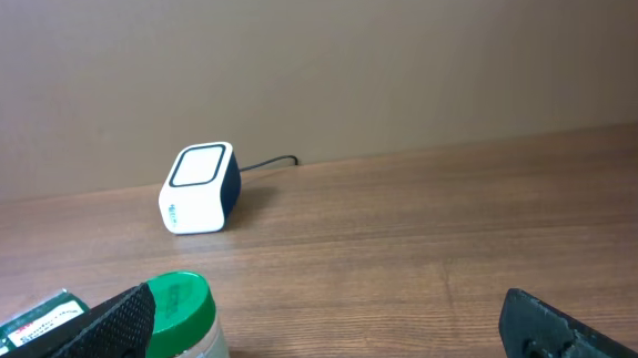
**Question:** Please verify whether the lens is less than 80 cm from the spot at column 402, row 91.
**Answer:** yes

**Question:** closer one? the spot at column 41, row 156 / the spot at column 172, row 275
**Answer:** the spot at column 172, row 275

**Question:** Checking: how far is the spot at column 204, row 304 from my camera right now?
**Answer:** 25.1 cm

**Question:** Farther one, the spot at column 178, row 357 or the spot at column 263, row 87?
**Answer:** the spot at column 263, row 87

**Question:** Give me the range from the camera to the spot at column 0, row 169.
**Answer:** 71.1 cm

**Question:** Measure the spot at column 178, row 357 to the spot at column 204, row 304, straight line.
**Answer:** 3.6 cm

